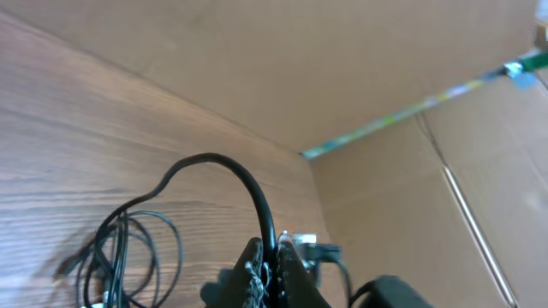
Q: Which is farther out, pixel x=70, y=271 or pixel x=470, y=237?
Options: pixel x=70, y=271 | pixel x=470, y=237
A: pixel x=470, y=237
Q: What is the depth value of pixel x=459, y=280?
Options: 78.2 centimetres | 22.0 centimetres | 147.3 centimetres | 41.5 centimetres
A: 78.2 centimetres
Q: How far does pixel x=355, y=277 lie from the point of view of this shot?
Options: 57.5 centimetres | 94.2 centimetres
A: 94.2 centimetres
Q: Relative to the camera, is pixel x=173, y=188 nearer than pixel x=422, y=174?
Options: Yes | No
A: Yes
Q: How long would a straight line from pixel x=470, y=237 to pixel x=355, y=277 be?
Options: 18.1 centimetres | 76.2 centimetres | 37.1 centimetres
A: 37.1 centimetres
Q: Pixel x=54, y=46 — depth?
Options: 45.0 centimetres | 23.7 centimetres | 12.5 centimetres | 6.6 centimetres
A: 45.0 centimetres
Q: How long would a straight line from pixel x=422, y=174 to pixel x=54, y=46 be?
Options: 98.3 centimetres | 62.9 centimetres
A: 98.3 centimetres
